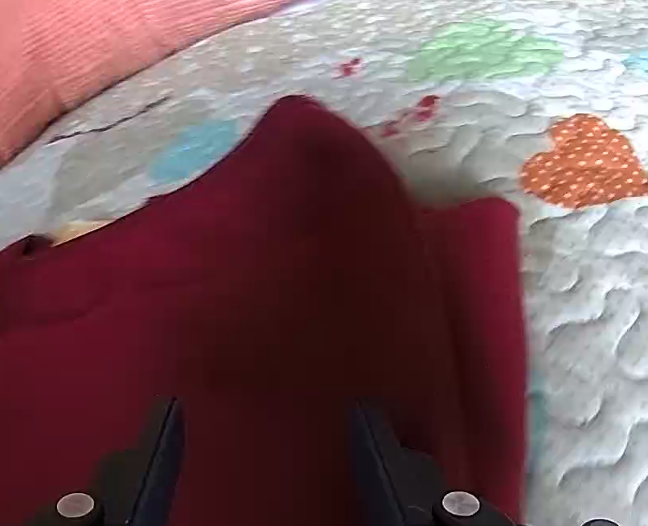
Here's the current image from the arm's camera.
So how far away from us is the point at column 31, row 350 in this picture? Answer in meters. Leave out the unit.
=> 0.187
What is the depth value of the point at column 81, row 445? Answer in meters. Leave out the unit.
=> 0.145
depth of the point at column 472, row 239
Answer in meters. Leave out the unit.
=> 0.158
